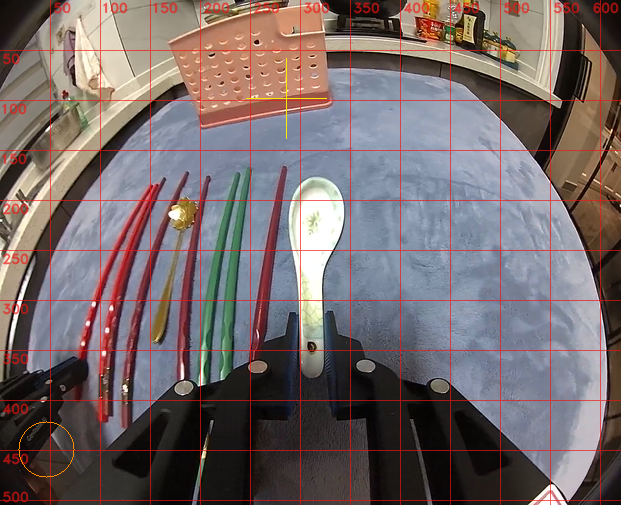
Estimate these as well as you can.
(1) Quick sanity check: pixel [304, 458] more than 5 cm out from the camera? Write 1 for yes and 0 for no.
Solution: 1
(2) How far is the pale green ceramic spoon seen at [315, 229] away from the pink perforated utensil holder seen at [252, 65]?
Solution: 22.3 cm
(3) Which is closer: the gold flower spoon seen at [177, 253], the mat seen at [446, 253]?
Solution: the mat
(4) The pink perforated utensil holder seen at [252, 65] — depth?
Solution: 20.2 cm
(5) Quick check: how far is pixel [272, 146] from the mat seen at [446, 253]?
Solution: 18.7 cm
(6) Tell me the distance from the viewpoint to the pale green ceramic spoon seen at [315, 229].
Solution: 14.6 cm
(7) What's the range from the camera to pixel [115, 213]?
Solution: 20.9 cm
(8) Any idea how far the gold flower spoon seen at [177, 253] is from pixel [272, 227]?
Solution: 7.9 cm
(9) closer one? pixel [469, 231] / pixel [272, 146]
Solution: pixel [469, 231]
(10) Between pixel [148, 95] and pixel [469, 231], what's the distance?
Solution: 74.6 cm
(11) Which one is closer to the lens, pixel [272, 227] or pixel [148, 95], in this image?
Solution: pixel [272, 227]
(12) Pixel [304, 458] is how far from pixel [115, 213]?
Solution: 30.0 cm
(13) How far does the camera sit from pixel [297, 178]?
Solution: 19.0 cm
